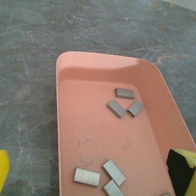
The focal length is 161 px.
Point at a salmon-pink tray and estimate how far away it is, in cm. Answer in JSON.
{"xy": [91, 122], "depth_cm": 18.8}
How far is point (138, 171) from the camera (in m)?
0.170
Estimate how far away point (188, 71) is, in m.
0.297
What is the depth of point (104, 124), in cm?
19.0
